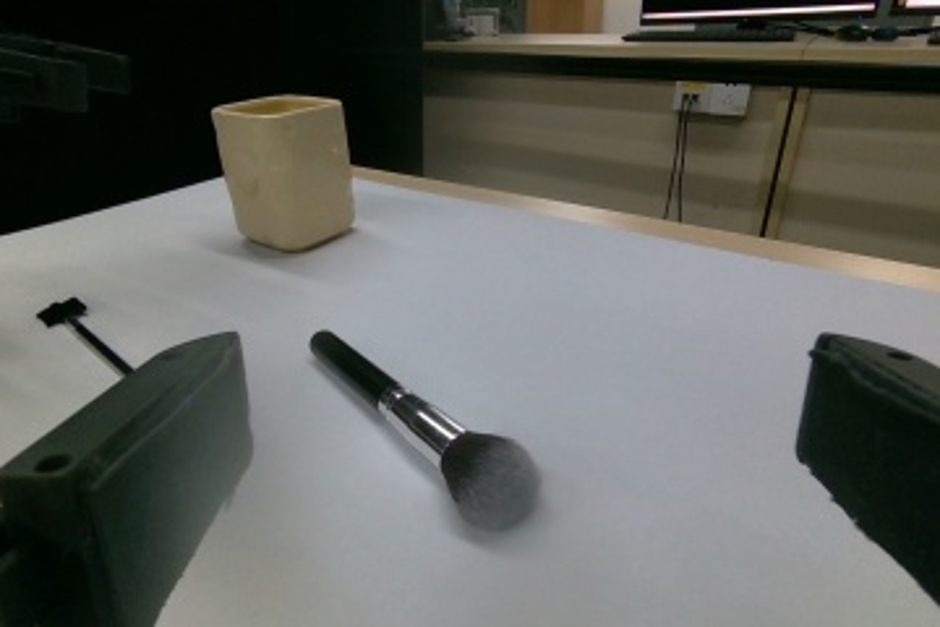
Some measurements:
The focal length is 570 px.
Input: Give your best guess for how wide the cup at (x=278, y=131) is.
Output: approx. 97 mm
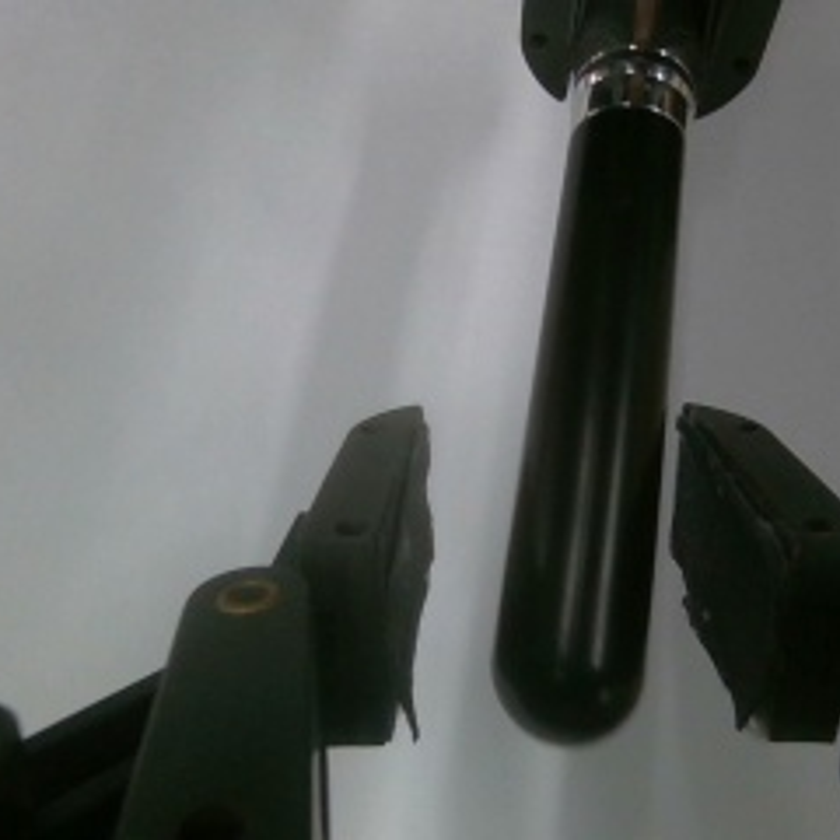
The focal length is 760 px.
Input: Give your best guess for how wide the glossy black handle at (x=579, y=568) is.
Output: approx. 16 mm
